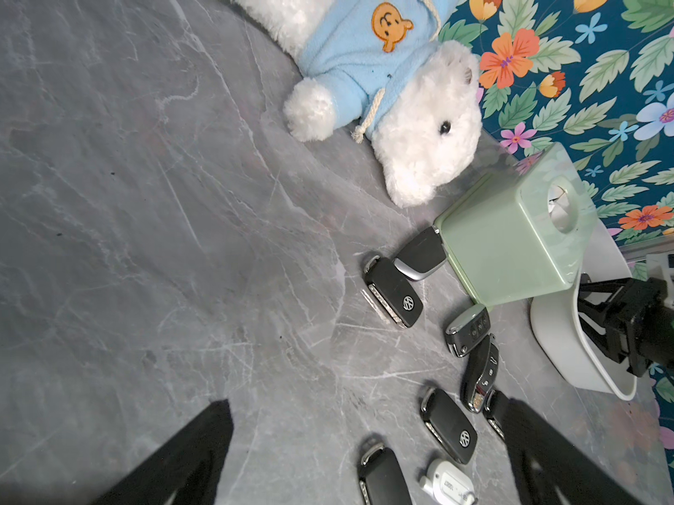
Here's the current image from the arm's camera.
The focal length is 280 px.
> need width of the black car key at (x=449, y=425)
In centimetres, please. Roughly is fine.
4
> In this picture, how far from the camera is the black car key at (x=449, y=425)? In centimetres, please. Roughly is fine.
25
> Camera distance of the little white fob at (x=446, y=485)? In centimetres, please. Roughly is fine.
24
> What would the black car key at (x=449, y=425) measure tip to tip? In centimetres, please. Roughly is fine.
7
